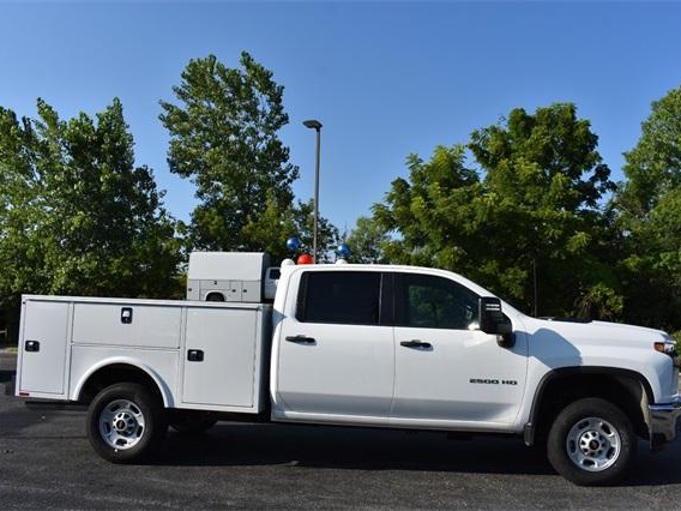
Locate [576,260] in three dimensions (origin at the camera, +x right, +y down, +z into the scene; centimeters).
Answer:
(706, 16, 1988)

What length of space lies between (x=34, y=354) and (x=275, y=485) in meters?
2.81

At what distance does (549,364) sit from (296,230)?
20.9m

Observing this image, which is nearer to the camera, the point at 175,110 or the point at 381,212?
the point at 381,212

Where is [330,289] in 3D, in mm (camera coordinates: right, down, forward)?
(-98, 332, 6479)

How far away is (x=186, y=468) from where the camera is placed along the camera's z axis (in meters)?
6.47

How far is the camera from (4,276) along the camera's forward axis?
940 inches

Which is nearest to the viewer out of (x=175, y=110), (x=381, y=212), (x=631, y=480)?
(x=631, y=480)

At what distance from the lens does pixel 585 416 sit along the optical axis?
6000 mm

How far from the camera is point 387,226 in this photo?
2060 centimetres

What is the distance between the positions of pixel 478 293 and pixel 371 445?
8.05ft

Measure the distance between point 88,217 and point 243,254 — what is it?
11701 mm

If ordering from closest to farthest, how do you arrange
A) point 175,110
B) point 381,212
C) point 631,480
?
point 631,480 → point 381,212 → point 175,110

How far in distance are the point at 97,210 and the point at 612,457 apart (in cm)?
2108

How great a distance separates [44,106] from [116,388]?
2047cm

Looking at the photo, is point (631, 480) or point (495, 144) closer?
point (631, 480)

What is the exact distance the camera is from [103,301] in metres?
6.59

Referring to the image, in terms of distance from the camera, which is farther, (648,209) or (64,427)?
(648,209)

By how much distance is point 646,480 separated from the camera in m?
6.20

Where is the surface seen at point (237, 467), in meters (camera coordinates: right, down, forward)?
(-1.01, 2.08, 6.58)

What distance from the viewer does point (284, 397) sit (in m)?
6.32

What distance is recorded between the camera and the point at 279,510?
5.26 meters

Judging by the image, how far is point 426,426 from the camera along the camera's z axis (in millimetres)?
6139
